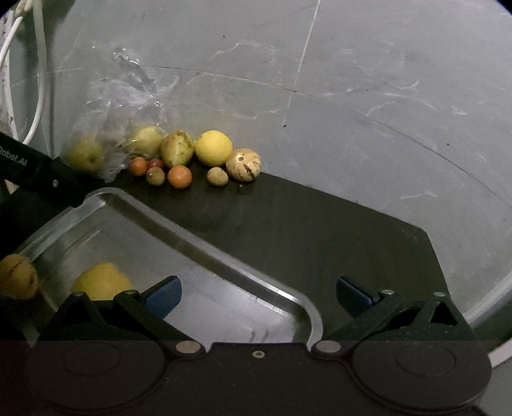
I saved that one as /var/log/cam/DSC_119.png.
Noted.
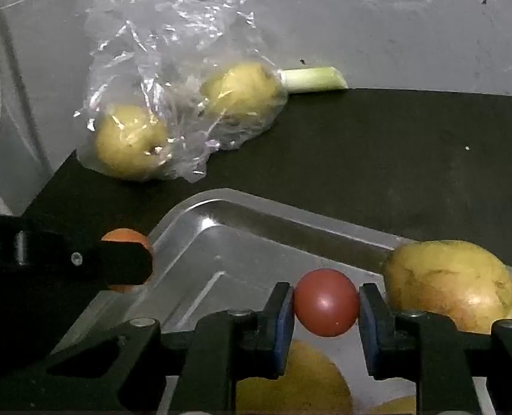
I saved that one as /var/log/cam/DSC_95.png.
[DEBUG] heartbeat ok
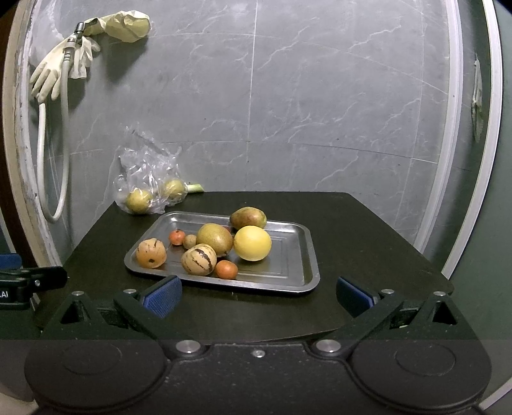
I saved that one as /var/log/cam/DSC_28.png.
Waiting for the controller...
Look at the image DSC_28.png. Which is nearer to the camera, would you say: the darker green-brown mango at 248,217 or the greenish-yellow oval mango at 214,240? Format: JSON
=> {"value": "greenish-yellow oval mango"}
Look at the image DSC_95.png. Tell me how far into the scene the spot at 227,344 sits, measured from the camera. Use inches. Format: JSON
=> {"value_in": 3.4}
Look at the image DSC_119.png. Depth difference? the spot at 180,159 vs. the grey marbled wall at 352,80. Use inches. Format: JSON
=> {"value_in": 2.4}
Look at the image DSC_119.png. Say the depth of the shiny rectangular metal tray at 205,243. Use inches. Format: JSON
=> {"value_in": 9.1}
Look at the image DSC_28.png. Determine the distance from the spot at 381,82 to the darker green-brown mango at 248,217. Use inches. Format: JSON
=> {"value_in": 23.4}
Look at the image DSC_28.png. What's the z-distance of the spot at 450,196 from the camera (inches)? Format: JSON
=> {"value_in": 31.9}
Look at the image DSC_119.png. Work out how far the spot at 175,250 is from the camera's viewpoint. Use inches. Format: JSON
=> {"value_in": 9.1}
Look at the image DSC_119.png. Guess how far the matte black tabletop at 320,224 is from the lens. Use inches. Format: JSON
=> {"value_in": 12.4}
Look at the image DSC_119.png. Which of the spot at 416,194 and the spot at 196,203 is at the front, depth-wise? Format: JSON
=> {"value": "spot at 196,203"}
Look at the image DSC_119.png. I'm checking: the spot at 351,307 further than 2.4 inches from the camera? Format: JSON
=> {"value": true}
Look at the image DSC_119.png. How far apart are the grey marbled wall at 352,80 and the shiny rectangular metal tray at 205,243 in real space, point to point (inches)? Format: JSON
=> {"value_in": 10.8}
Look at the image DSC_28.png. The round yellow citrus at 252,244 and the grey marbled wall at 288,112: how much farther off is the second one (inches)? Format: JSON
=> {"value_in": 9.2}
